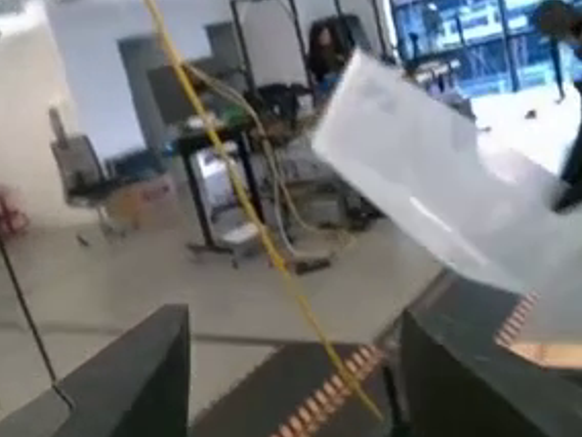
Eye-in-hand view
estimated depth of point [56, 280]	488.1 centimeters
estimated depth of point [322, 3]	518.3 centimeters
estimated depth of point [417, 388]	9.8 centimeters
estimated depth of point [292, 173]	488.2 centimeters
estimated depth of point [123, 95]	544.6 centimeters
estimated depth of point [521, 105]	499.8 centimeters
